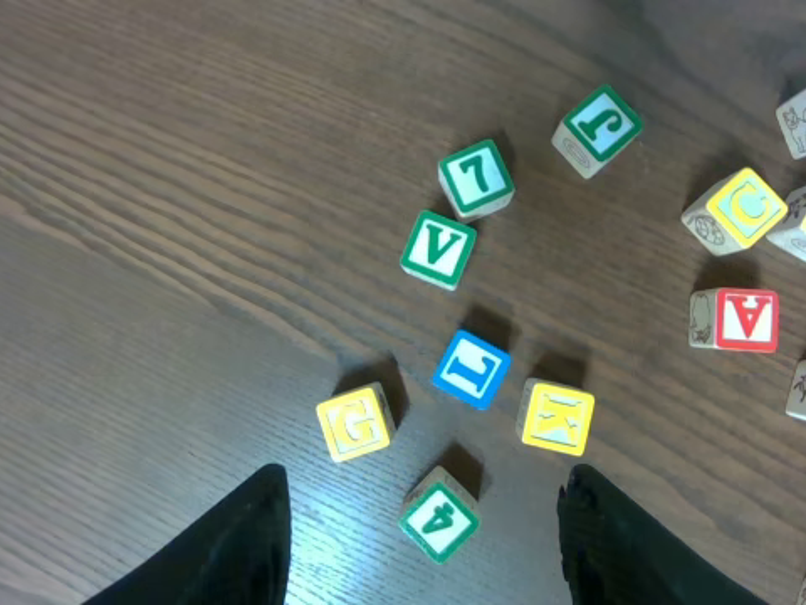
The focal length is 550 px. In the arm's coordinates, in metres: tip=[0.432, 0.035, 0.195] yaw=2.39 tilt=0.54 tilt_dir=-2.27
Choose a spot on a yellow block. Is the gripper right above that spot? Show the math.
Yellow block: pixel (355, 414)
Going straight down, the gripper lands at: (429, 395)
Error right in the image ≈ -0.036 m
Error up in the image ≈ -0.007 m
Image right, in the arm's axes = (cos(yaw), sin(yaw)) = (cos(2.39), sin(2.39)) = (-0.731, 0.683)
Image up, in the arm's axes = (-sin(yaw), cos(yaw)) = (-0.683, -0.731)
Move = error right × image right + error up × image up = -0.036 × (-0.731, 0.683) + (-0.007) × (-0.683, -0.731) = (0.031, -0.019) m
New position = tip + move = (0.432, 0.035) + (0.031, -0.019) = (0.463, 0.016) m
Length of the move = √(0.031² + (-0.019)²) = 0.036 m
Lined up (within 0.02 m)? 0.036 ≥ 0.02, so no
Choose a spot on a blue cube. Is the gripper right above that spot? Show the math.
Blue cube: pixel (474, 367)
Going straight down, the gripper lands at: (429, 395)
Error right in the image ≈ 0.022 m
Error up in the image ≈ 0.016 m
Image right, in the arm's axes = (cos(yaw), sin(yaw)) = (cos(2.39), sin(2.39)) = (-0.731, 0.683)
Image up, in the arm's axes = (-sin(yaw), cos(yaw)) = (-0.683, -0.731)
Move = error right × image right + error up × image up = 0.022 × (-0.731, 0.683) + 0.016 × (-0.683, -0.731) = (-0.027, 0.003) m
New position = tip + move = (0.432, 0.035) + (-0.027, 0.003) = (0.405, 0.038) m
Length of the move = √((-0.027)² + 0.003²) = 0.027 m
Lined up (within 0.02 m)? 0.027 ≥ 0.02, so no
